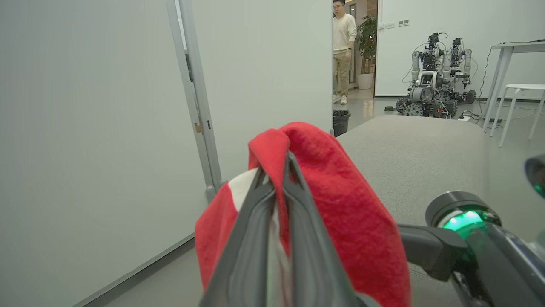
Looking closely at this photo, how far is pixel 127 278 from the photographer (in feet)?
2.185

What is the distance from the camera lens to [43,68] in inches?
18.03

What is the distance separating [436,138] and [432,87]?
6.870 feet

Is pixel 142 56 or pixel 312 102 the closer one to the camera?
pixel 142 56

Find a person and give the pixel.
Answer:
(342, 46)

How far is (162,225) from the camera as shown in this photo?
0.731m

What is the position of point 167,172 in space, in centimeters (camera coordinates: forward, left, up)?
(71.8, 35.8, -8.5)

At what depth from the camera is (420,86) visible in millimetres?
2444

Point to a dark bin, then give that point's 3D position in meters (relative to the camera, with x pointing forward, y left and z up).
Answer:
(340,122), at (1.562, -0.509, 0.186)

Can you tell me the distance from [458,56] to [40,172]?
4085mm

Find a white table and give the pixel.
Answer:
[517, 46]

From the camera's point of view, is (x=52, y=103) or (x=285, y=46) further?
(x=285, y=46)

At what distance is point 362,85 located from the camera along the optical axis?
4577 millimetres

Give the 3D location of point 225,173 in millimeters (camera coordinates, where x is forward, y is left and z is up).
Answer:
(895, 199, -111)

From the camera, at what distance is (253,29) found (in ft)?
2.897

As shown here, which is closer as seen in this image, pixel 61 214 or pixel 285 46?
pixel 61 214

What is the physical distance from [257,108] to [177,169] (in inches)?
17.04

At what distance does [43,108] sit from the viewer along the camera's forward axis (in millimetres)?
470

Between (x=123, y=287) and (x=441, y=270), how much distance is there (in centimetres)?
93.3

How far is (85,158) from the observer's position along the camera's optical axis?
1.793ft
